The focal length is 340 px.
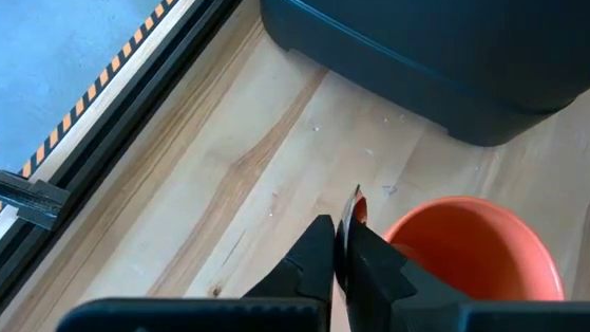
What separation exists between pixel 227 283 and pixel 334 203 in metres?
0.093

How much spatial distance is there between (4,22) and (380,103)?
1.385 metres

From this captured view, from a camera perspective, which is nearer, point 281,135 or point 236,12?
point 281,135

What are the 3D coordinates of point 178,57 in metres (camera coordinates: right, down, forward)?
(-0.088, -0.082, 0.264)

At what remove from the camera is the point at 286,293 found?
2.38 inches

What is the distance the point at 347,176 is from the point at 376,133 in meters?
0.041

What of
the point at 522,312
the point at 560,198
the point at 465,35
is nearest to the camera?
the point at 522,312

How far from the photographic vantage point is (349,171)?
10.04 inches

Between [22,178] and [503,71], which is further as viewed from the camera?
[22,178]

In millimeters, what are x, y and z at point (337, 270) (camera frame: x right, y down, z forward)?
(11, 28, 92)

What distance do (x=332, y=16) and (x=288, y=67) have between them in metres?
0.070

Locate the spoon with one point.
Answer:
[354, 203]

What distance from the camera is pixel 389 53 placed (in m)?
0.216

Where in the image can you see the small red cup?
(464, 247)

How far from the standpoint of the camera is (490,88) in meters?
0.197

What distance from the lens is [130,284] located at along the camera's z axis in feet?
0.766

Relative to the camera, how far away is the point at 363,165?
10.10 inches

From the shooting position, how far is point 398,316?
0.056 metres

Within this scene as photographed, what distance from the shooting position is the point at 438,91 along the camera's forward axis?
22.2 centimetres
